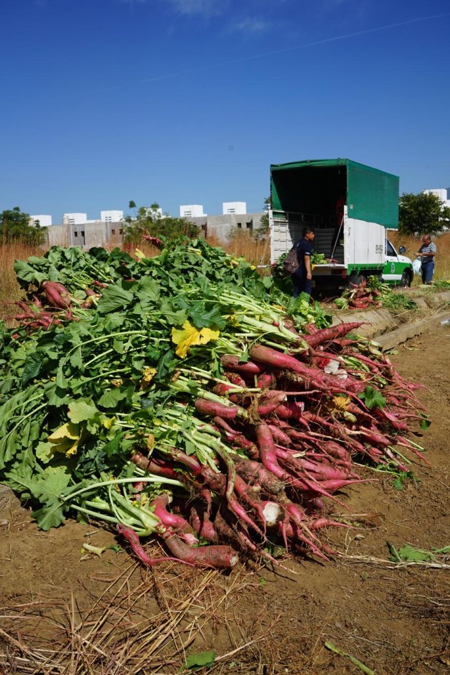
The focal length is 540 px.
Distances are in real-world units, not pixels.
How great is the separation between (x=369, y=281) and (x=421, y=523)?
1062cm

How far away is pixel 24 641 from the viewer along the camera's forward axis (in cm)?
285

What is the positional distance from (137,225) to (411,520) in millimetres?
20886

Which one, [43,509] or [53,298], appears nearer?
[43,509]

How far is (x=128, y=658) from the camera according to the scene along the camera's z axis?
2713 millimetres

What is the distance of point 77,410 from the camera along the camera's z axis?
3650mm

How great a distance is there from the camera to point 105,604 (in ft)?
10.2

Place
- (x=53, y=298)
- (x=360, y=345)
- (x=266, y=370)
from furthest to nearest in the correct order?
(x=53, y=298)
(x=360, y=345)
(x=266, y=370)

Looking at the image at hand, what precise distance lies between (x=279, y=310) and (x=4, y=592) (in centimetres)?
306

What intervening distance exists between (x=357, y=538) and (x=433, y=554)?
1.67 feet

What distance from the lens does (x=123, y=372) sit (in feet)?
13.1

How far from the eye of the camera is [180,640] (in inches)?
112

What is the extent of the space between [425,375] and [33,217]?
65.3 metres

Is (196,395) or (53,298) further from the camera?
(53,298)

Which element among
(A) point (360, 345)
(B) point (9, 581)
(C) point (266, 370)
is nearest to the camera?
(B) point (9, 581)

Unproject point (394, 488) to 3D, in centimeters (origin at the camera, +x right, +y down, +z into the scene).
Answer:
(144, 128, 454)

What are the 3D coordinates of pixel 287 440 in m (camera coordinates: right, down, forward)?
(0.45, 0.74, 3.89)

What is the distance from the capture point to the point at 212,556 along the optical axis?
3.36 m

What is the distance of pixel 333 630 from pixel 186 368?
6.60 ft

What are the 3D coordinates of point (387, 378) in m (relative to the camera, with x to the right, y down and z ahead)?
(1.50, 0.38, 4.94)

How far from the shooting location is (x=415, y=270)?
18.7 m

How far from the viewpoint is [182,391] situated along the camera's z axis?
13.2ft
